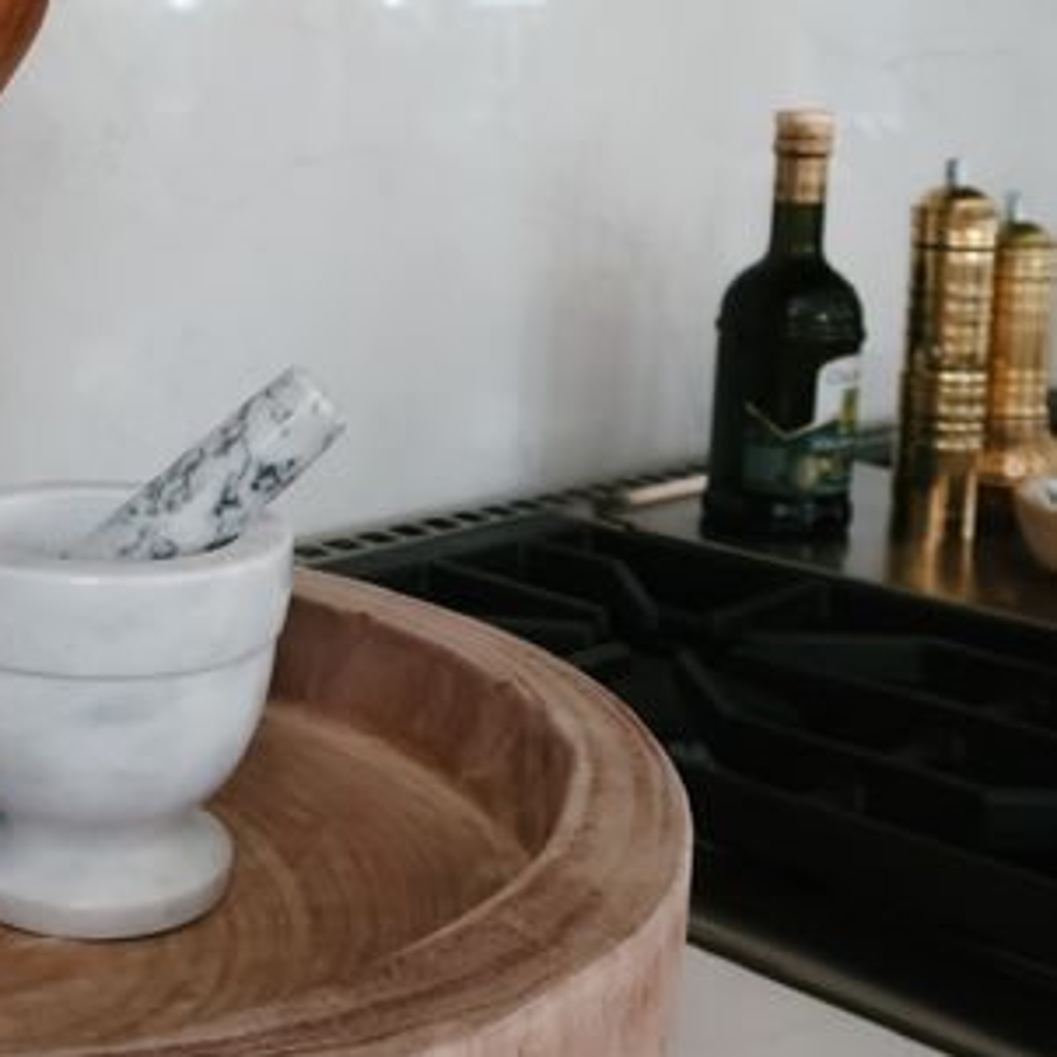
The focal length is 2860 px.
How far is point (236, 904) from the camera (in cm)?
75.0
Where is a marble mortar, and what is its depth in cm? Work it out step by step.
Location: (92, 705)
Endpoints: (68, 484), (120, 936)
Apparent size = √((120 − 68)² + (936 − 484)²) = 455 px
Actual size ≈ 11.2 cm
Depth = focal length × actual size / apparent size = 2860 × 11.2 / 455 = 70.4 cm
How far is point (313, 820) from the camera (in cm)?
79.8
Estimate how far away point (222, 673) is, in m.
0.705
